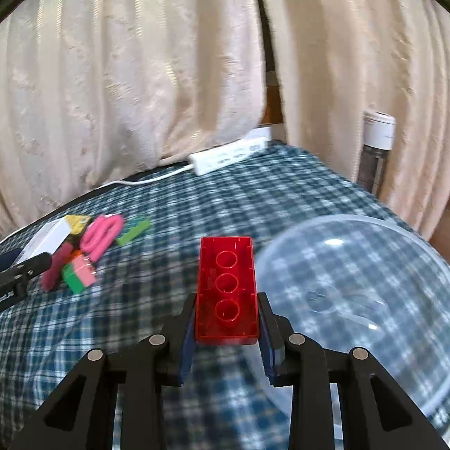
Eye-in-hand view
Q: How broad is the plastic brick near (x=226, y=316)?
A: About 3.1cm
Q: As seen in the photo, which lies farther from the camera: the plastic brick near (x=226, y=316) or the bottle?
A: The bottle
